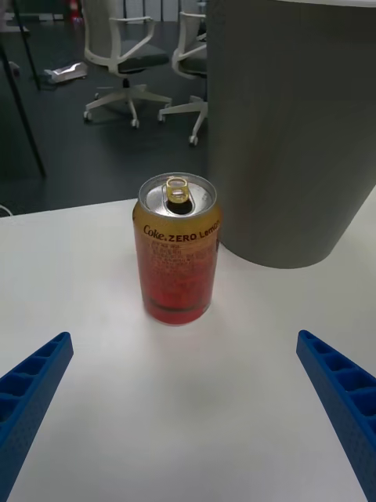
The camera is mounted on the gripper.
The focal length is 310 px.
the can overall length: 5.2 inches
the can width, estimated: 2.4 inches
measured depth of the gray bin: 8.9 inches
